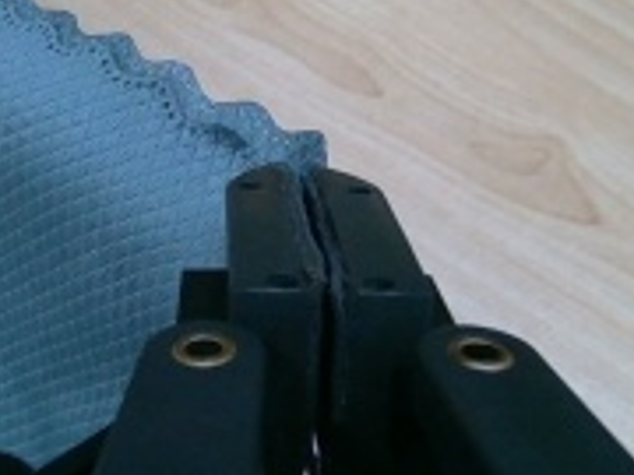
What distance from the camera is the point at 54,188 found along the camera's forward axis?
0.108 m

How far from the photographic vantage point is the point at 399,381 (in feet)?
0.259

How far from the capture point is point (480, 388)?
6.9 cm

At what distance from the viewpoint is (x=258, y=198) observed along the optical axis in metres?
0.093

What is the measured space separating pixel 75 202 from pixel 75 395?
0.035m

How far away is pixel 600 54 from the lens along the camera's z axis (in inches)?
9.30

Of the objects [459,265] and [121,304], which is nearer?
[121,304]

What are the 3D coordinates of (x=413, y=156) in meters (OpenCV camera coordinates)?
(0.025, -0.022, 0.210)

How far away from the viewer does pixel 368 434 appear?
83mm

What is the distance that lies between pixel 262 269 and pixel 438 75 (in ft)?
0.523

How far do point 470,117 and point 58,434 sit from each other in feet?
0.464

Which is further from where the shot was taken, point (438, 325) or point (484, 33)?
point (484, 33)

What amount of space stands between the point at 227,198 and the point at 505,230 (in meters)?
0.125

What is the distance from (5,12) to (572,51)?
17.1 cm

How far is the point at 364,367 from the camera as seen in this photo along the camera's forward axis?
80 mm

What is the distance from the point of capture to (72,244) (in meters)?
0.112

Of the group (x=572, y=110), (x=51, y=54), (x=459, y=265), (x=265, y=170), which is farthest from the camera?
(x=572, y=110)

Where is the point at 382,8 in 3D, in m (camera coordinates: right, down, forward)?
(0.019, -0.070, 0.234)

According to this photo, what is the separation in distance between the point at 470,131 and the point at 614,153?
0.131ft

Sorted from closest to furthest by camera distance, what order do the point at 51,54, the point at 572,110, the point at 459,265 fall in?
the point at 51,54 < the point at 459,265 < the point at 572,110

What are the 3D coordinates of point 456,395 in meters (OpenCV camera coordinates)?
(0.012, 0.014, 0.068)

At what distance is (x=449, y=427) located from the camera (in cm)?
6.7

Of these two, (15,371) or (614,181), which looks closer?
(15,371)
